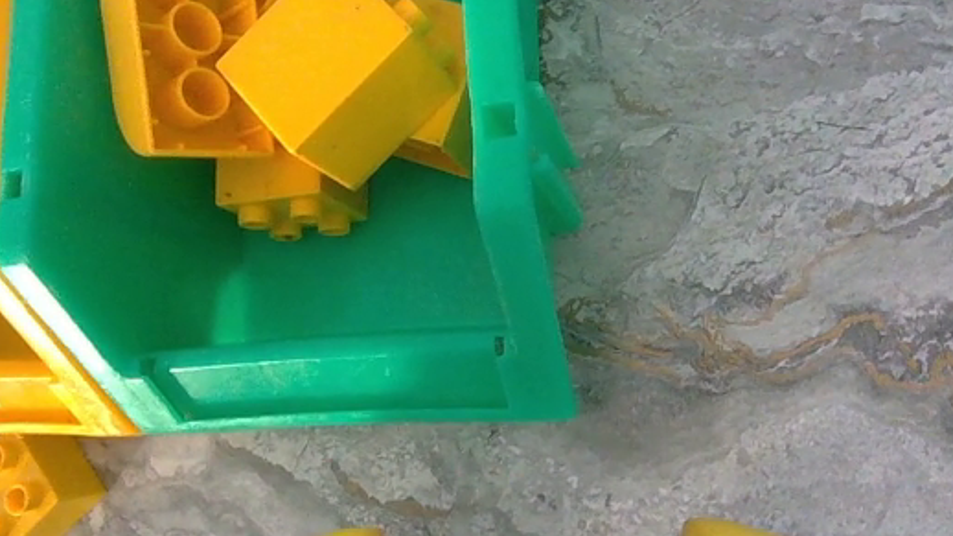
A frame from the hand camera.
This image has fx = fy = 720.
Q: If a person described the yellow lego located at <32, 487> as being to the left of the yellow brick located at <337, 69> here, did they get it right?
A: yes
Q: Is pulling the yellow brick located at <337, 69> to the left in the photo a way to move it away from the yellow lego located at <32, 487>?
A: no
